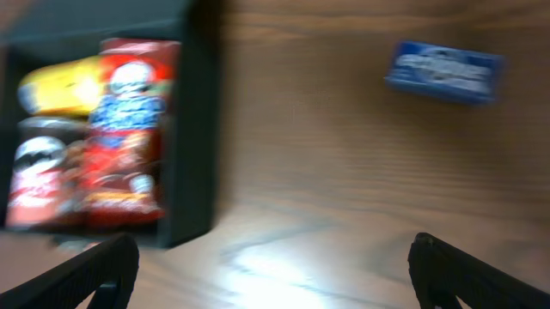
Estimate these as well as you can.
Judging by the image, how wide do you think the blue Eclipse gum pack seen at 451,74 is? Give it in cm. Maybe 4.0 cm.
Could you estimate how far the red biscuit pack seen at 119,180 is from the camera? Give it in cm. It's roughly 20.9 cm from the lens.
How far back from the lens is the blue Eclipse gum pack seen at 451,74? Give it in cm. It's 22.2 cm away.
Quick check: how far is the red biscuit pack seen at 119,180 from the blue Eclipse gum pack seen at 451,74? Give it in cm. Looks like 27.4 cm.
